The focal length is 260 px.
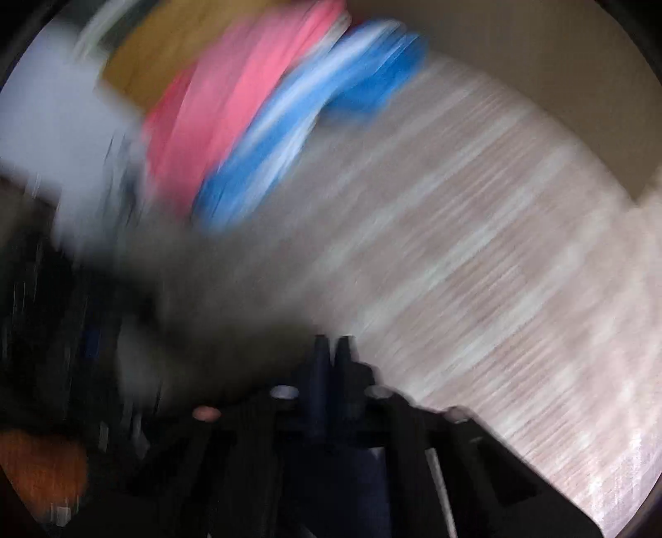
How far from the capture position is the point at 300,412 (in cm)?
7.6

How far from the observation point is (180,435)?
0.190 feet

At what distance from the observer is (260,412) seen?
0.072 m

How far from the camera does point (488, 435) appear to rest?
0.057 meters

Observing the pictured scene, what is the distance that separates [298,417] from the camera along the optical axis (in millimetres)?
74

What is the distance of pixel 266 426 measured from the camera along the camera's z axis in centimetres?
6.5

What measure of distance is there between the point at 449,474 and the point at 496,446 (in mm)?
16

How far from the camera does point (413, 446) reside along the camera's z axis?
2.20 inches

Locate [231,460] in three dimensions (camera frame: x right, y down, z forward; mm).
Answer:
(-27, 48, 50)

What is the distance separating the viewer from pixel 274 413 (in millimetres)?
72

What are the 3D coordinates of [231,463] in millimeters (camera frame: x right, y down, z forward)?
(-26, 48, 49)

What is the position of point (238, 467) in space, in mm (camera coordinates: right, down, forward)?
(-24, 48, 48)

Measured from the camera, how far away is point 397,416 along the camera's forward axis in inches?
2.74
